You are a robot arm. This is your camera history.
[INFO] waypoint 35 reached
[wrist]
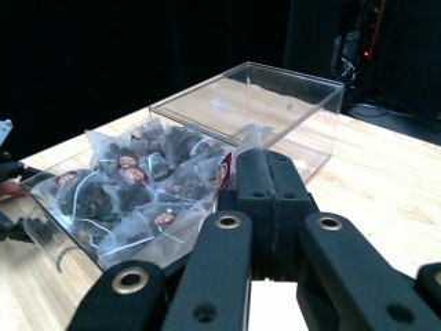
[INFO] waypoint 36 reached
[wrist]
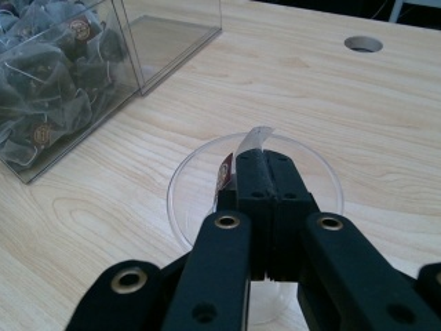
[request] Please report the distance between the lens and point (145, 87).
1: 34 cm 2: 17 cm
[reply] 1
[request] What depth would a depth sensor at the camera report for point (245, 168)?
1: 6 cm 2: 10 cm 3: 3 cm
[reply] 2
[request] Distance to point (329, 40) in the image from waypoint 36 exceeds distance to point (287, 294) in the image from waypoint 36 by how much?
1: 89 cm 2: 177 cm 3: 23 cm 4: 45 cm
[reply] 3
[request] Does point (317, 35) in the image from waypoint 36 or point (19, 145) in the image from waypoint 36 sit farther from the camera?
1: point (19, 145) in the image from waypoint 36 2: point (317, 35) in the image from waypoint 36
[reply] 2
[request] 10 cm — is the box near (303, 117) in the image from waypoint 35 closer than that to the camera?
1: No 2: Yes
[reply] 1
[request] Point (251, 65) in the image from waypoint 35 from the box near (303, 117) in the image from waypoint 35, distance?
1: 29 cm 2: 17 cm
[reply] 2
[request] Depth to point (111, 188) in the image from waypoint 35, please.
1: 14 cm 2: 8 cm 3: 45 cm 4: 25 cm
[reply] 4
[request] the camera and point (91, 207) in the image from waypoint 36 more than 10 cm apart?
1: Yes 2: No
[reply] 1
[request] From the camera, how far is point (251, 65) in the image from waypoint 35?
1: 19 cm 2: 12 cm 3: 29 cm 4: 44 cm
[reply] 4
